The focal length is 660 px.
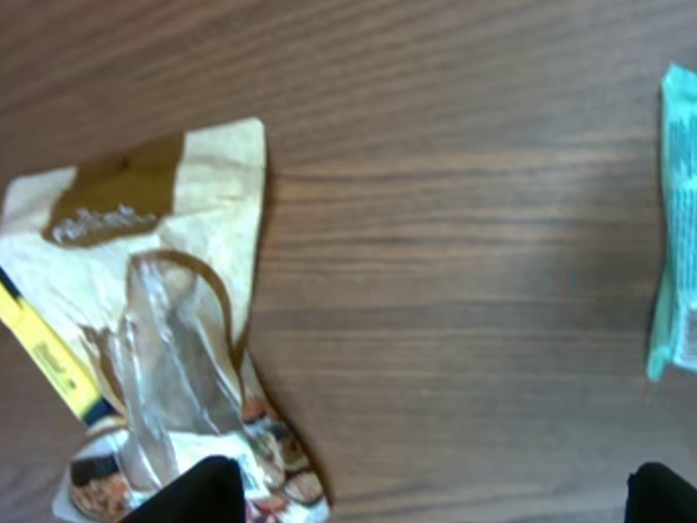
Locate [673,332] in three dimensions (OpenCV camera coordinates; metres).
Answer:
(0.133, 0.029, 0.252)

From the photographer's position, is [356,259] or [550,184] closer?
[550,184]

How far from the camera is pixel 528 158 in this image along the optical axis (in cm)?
28.8

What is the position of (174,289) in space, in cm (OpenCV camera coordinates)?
(-8.2, 1.4, 33.3)

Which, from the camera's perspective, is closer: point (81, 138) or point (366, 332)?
point (366, 332)

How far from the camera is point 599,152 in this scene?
275 millimetres

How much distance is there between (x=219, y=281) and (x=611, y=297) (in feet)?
0.626

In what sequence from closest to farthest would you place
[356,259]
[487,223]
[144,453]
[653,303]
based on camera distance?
1. [653,303]
2. [487,223]
3. [356,259]
4. [144,453]

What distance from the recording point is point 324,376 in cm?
34.4

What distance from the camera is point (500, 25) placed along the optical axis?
0.935ft

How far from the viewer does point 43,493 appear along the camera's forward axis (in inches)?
17.03

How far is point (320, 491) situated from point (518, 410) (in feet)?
0.370

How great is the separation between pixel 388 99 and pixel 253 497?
209 mm

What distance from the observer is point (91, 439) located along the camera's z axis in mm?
380

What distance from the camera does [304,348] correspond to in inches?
13.63

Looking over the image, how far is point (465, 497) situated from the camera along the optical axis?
32.3cm

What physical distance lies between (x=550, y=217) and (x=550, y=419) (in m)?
0.095

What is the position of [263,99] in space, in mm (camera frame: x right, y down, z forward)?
(-41, -81, 336)

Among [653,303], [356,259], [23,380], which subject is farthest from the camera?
[23,380]

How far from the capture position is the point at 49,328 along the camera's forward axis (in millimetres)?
391

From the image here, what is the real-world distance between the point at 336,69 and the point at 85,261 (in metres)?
0.155

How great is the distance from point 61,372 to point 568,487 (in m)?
0.283

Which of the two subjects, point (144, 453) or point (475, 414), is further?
point (144, 453)
